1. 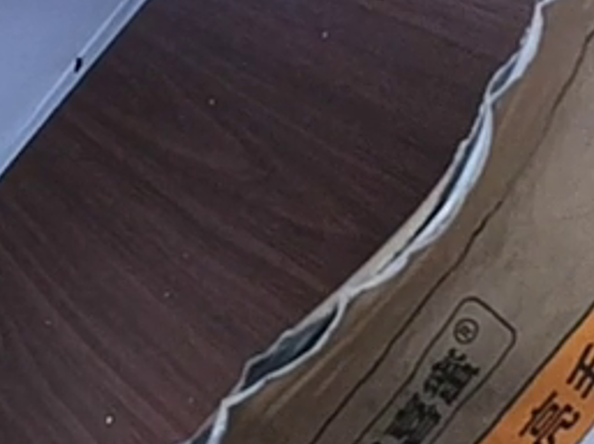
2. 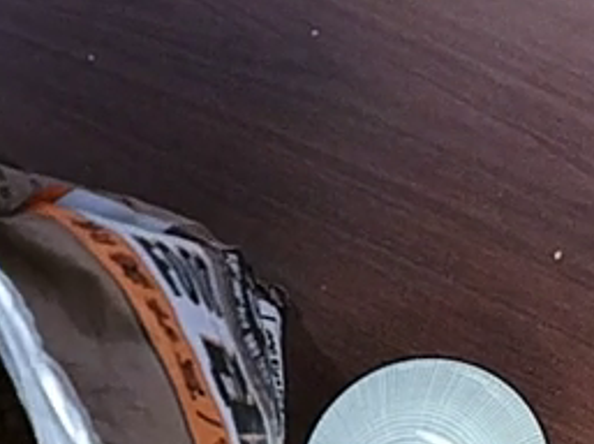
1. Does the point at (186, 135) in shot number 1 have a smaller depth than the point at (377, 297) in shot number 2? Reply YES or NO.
NO.
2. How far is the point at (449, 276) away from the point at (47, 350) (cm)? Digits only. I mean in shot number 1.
40.1
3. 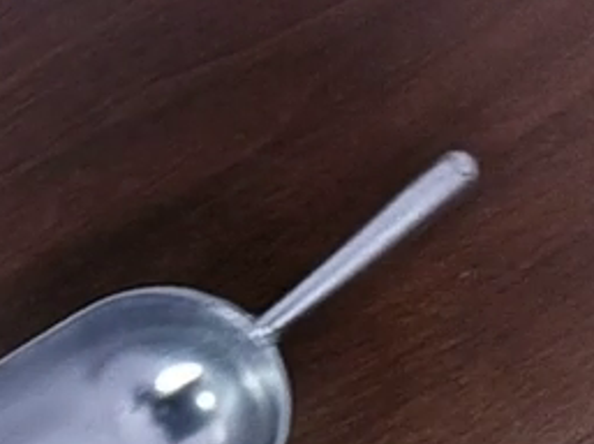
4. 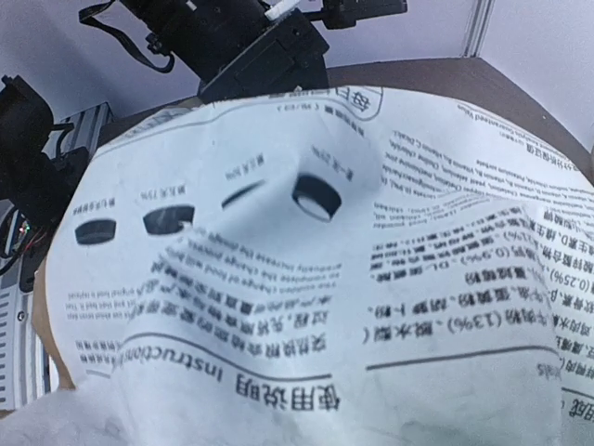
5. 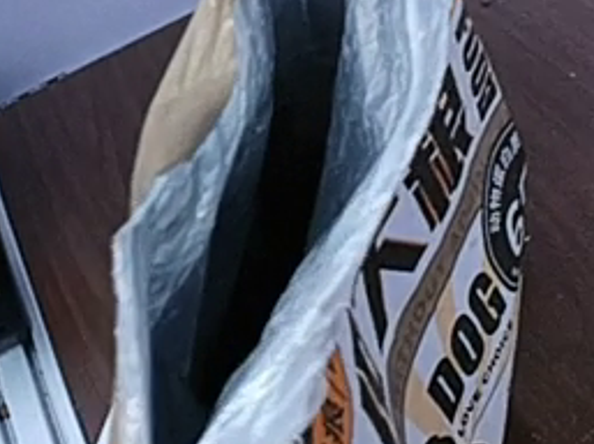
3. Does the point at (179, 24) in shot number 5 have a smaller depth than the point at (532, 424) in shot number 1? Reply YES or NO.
NO.
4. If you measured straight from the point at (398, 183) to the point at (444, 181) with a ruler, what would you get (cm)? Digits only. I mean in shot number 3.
1.9
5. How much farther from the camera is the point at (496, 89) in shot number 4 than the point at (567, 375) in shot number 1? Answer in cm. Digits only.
30.0
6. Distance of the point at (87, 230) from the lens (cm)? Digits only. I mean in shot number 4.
8.9
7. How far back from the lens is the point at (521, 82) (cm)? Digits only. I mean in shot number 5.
56.1
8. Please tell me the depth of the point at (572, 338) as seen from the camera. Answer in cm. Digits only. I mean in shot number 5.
42.9
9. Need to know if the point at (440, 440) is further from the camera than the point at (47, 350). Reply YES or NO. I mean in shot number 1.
NO.
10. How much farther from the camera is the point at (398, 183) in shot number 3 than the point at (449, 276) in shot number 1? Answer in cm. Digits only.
8.0
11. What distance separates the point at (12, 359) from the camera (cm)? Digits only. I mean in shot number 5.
47.9
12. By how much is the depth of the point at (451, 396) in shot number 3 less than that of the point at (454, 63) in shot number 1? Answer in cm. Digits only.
27.0
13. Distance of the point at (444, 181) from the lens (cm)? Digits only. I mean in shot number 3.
18.3
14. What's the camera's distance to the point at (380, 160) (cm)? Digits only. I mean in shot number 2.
44.8
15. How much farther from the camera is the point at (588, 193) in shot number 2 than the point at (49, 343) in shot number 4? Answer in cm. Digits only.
35.4
